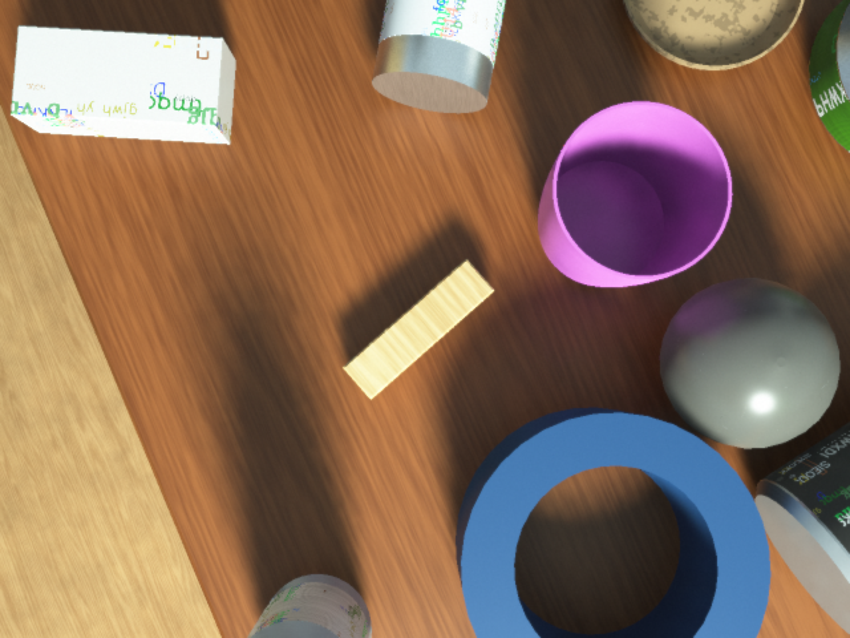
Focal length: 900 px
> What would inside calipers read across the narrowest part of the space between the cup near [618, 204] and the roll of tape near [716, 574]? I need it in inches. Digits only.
1.9
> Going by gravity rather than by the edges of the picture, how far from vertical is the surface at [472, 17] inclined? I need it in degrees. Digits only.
60
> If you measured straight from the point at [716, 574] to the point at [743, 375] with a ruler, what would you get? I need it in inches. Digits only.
3.0
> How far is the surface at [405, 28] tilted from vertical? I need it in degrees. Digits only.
57
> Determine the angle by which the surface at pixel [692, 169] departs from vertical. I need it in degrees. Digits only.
2
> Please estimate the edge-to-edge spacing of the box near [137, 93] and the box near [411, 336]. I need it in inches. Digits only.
4.2
